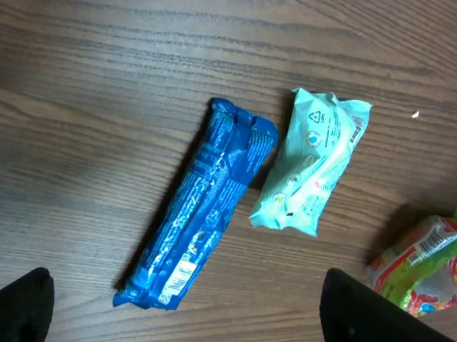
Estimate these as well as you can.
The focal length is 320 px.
Were the photo reflected across its horizontal midline, where would the barcode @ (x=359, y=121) end up, left or right?
right
Which way, left or right, should the view swing so the shot moves off the barcode and onto the long blue packet @ (x=241, y=139)?
left
